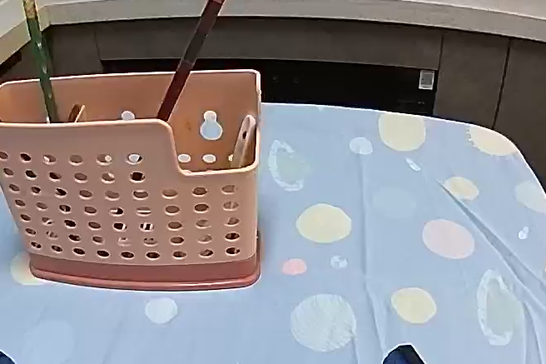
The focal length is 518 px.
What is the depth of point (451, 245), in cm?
38.7
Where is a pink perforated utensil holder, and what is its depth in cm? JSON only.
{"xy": [128, 181], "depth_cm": 31.8}
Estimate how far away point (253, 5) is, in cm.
75.0
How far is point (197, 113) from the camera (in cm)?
35.0
